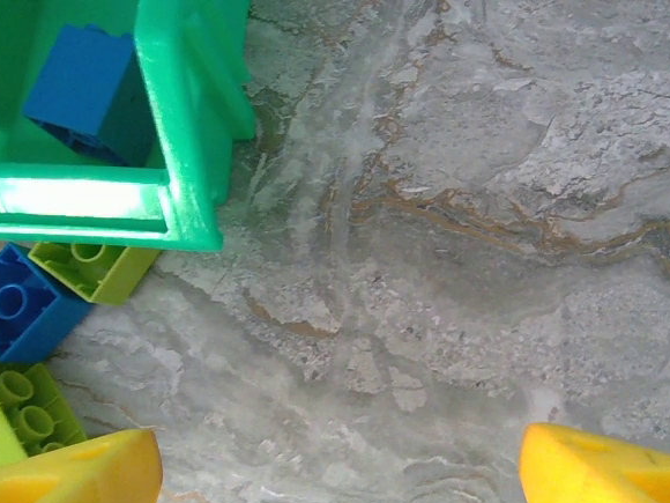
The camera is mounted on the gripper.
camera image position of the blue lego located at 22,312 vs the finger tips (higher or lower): Higher.
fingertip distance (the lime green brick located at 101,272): 0.121 metres.
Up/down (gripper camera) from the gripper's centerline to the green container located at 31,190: Up.
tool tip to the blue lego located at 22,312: 0.135 metres.
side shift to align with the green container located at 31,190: Left 0.100 metres.
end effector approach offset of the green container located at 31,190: 0.076 metres.
